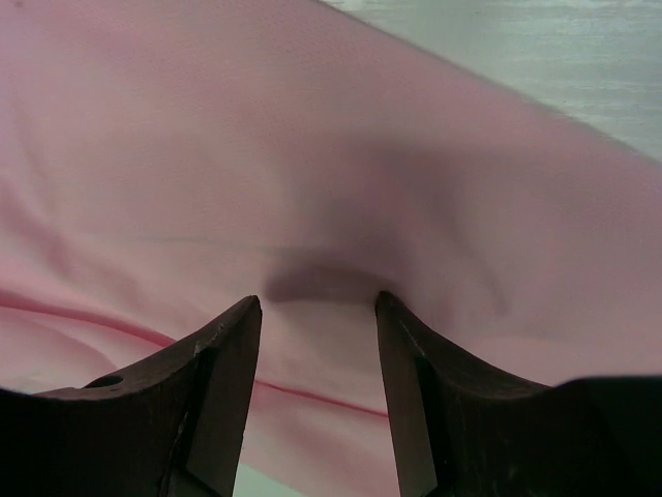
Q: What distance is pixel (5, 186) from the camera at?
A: 148 millimeters
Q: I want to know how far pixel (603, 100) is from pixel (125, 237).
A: 158 millimeters
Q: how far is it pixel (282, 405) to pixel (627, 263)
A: 146 millimeters
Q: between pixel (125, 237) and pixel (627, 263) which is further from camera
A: pixel (125, 237)
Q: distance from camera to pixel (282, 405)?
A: 188 millimeters
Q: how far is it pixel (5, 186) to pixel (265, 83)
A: 110 millimeters
